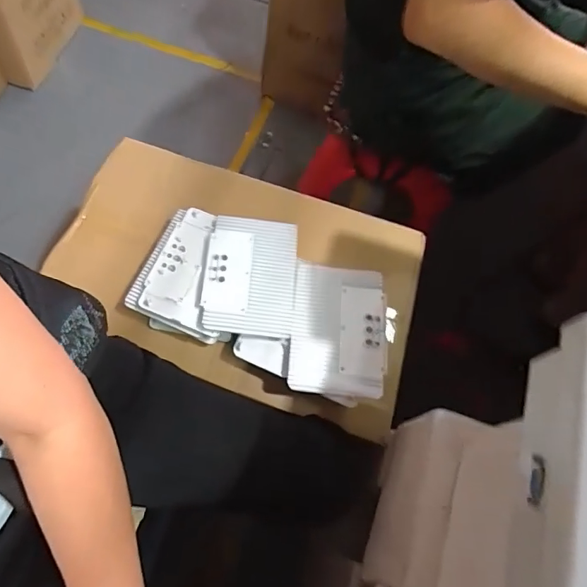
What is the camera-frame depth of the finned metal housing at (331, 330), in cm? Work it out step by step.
Edge pixels: (337, 268), (337, 396)
Physical size parallel to the image plane ≈ 18.5 cm
Apparent size = 396 − 268 = 128 px
Focal length ≈ 460 px
Distance from the camera = focal length × physical size ÷ apparent size = 460 × 18.5 ÷ 128 = 66.5 cm
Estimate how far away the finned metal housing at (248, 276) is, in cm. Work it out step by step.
Edge pixels: (248, 218), (248, 335)
Physical size parallel to the image plane ≈ 17.7 cm
Apparent size = 335 − 218 = 117 px
Distance from the camera = focal length × physical size ÷ apparent size = 460 × 17.7 ÷ 117 = 69.6 cm
